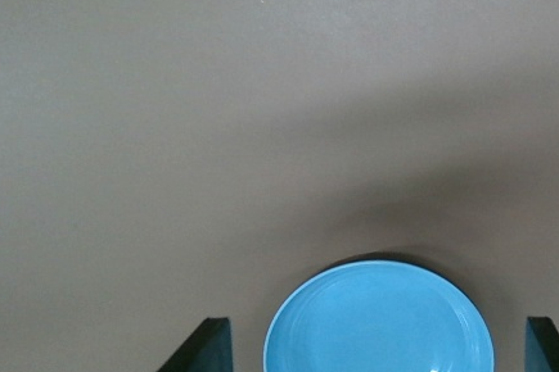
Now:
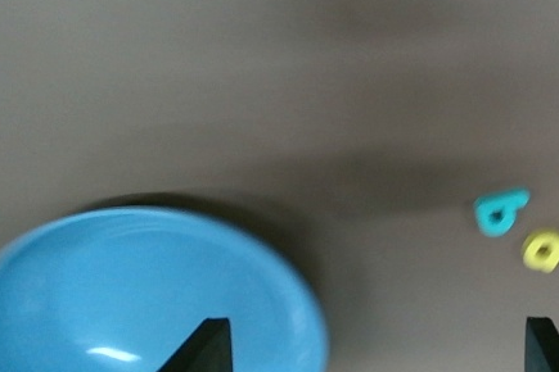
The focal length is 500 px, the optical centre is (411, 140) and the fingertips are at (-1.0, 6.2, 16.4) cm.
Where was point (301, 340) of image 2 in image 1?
[476, 349]
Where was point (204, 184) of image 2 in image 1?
[396, 243]
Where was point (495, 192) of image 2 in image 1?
out of view
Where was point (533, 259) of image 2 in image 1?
out of view
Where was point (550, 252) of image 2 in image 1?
out of view
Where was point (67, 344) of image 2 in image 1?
[312, 369]
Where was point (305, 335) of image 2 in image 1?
[479, 344]
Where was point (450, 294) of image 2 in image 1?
out of view
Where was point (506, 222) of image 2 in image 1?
out of view
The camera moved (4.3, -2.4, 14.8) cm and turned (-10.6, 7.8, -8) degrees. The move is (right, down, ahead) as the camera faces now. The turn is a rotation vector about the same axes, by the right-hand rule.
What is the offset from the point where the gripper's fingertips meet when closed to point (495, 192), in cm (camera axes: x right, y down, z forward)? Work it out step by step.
Same point in image 1: out of view, so can't triangulate
Estimated depth ≈ 30.5 cm
Right of the camera = (x − centre x) × depth / focal length = (495 − 411) × 30.5 / 500 = 5.1 cm
Down from the camera = (y − centre y) × depth / focal length = (192 − 140) × 30.5 / 500 = 3.2 cm
From the fingertips = (right, down, depth) − fingertips = (5.1, 3.2, 30.5) − (-1.0, 6.2, 16.4) = (6.1, -3.0, 14.1) cm
Between the fingers? no
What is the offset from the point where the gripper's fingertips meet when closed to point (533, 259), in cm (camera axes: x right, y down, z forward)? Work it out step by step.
Same point in image 1: out of view, so can't triangulate
Estimated depth ≈ 31.9 cm
Right of the camera ≈ 7.9 cm
Down from the camera ≈ 7.7 cm
From the fingertips = (right, down, depth) − fingertips = (7.9, 7.7, 31.9) − (-1.0, 6.2, 16.4) = (8.9, 1.5, 15.5) cm
Between the fingers? no
